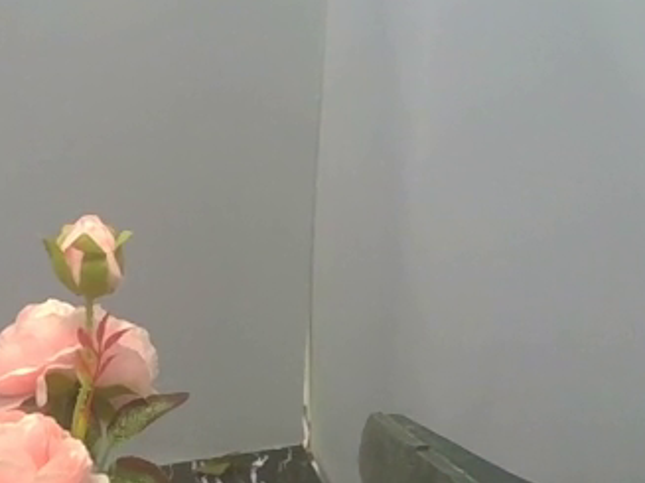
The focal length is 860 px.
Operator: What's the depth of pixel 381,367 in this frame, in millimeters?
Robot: 722
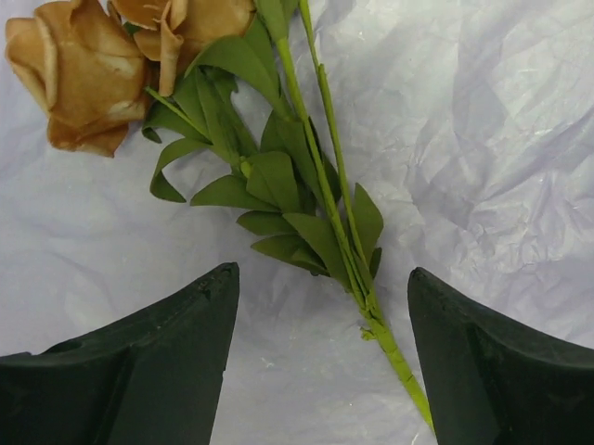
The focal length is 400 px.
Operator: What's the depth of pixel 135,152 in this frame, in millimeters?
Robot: 172
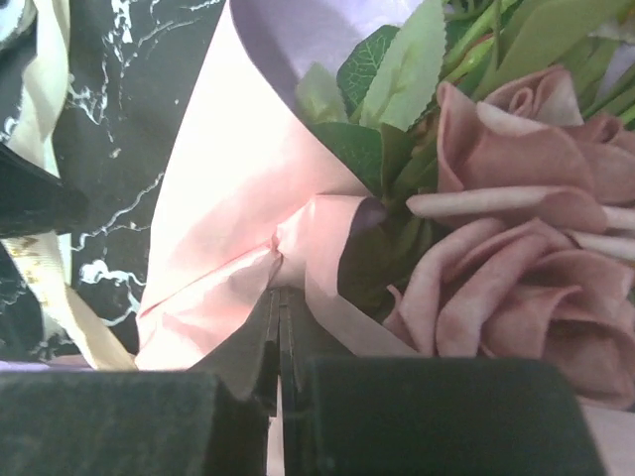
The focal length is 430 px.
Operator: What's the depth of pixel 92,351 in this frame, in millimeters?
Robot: 138
